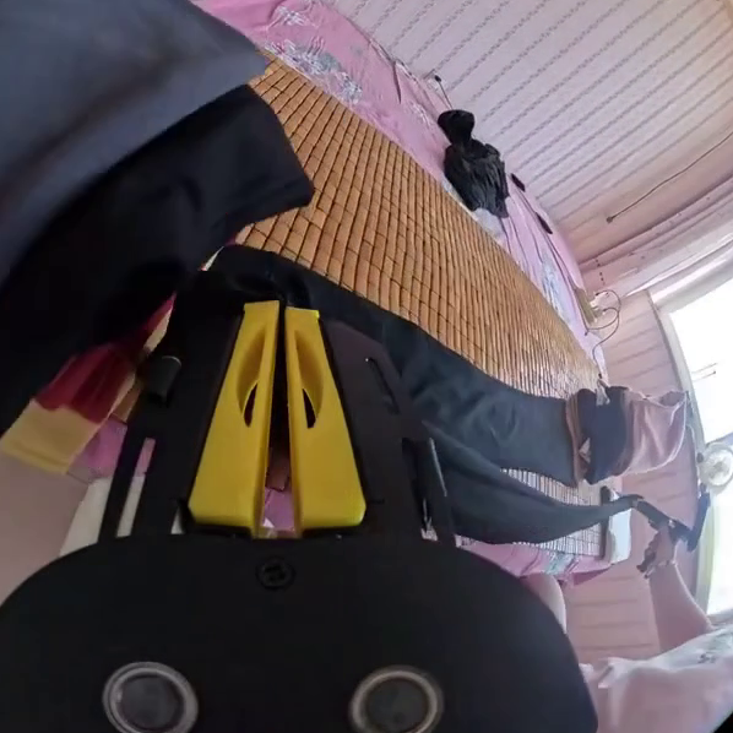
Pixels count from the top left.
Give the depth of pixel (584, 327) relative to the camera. Roughly 59.6 in.
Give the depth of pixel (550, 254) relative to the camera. Roughly 60.0 in.
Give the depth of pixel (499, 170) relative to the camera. Roughly 47.8 in.
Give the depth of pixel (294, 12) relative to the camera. Roughly 30.3 in.
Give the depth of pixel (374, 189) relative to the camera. Roughly 24.2 in.
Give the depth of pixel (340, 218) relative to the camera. Roughly 20.2 in.
